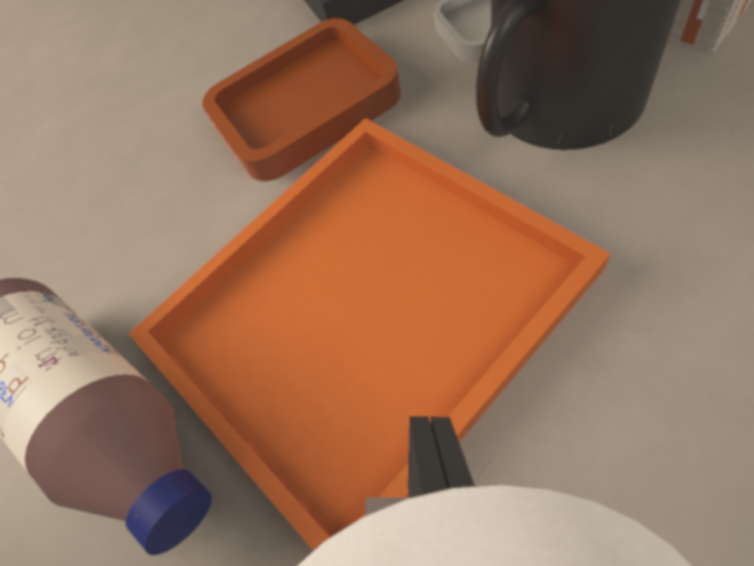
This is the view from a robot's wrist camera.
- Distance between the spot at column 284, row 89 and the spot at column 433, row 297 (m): 0.188
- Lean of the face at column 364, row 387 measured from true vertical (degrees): 90
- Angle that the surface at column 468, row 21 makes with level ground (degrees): 0
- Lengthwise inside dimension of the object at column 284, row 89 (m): 0.098
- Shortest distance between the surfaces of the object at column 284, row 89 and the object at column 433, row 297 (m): 0.010
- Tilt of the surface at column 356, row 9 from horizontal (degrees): 90
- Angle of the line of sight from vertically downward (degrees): 32
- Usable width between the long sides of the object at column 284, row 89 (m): 0.070
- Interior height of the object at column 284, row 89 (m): 0.010
